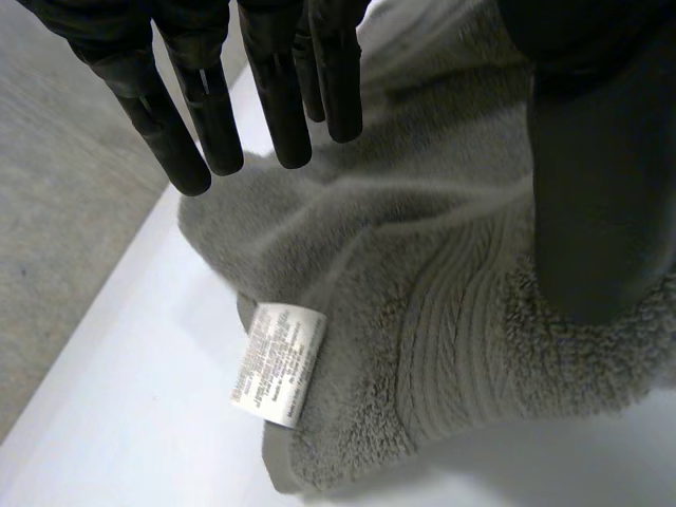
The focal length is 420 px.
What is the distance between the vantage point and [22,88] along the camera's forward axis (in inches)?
22.63

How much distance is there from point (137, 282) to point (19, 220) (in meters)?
0.210

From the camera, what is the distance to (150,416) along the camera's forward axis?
34.1 centimetres

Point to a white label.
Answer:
(277, 362)

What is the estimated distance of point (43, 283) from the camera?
0.603 metres

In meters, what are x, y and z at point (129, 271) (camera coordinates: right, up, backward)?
(-0.302, -0.022, -0.595)

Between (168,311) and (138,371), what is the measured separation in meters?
0.064

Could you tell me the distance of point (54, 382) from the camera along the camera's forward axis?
22.19 inches

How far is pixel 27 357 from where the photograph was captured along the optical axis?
59.6cm

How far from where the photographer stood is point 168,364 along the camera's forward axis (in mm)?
369

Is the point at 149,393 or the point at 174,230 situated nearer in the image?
the point at 149,393

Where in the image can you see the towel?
(423,318)

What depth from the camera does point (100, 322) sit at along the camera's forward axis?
22.14 inches

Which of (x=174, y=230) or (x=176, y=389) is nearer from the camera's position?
(x=176, y=389)

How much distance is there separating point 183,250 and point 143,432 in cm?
21.9

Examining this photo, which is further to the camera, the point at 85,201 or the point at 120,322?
the point at 85,201

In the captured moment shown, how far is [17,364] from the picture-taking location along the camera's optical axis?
0.589 meters

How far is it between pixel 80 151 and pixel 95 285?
0.207 m

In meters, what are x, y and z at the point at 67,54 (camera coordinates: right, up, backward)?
(-0.401, 0.299, -0.605)
